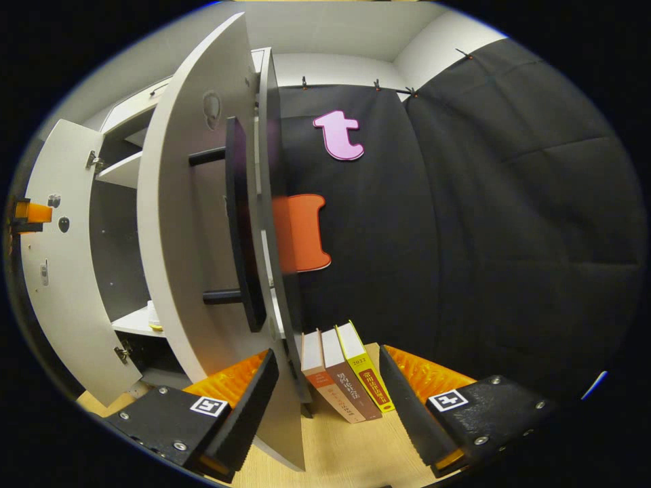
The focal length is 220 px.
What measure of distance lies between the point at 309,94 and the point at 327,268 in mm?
989

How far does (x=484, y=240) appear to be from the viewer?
684 mm

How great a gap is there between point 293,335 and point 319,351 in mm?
101

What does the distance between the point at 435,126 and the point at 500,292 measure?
91.0 centimetres

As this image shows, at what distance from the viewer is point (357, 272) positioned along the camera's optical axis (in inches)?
32.79

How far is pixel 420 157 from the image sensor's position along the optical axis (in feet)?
2.870

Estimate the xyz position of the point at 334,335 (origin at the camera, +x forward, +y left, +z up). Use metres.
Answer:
(0.469, -0.022, -0.247)

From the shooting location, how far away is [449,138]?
0.771 m

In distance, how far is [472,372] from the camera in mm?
642

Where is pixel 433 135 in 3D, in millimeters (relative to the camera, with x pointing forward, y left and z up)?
(849, -536, 616)

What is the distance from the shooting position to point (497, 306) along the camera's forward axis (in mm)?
612

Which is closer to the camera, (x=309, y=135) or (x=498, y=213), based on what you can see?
(x=498, y=213)

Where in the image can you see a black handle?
[237, 224]

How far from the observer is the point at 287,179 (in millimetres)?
817

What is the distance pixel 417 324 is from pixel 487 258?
44.2cm

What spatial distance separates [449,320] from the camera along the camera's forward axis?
811 mm

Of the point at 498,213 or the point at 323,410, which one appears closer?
the point at 323,410

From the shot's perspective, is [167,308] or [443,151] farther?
[443,151]
